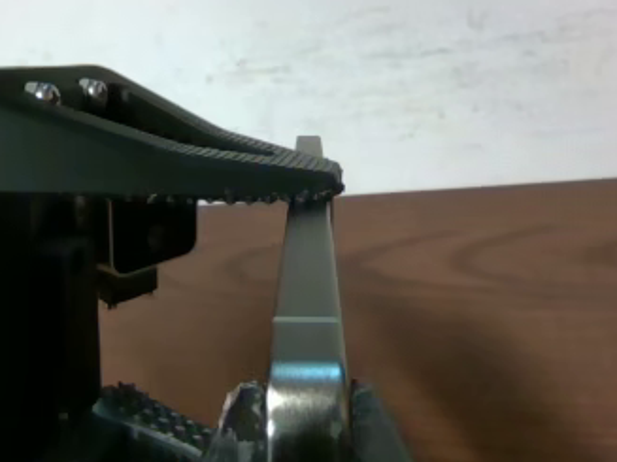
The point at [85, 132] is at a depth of 10.4 centimetres.
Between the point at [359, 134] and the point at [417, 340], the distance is 21.3 centimetres.
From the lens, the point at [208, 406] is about 44.4 centimetres away.
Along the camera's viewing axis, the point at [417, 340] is 45.1 centimetres out.
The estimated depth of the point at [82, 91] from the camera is 11.6 centimetres.
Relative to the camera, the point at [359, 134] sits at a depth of 57.5 centimetres.
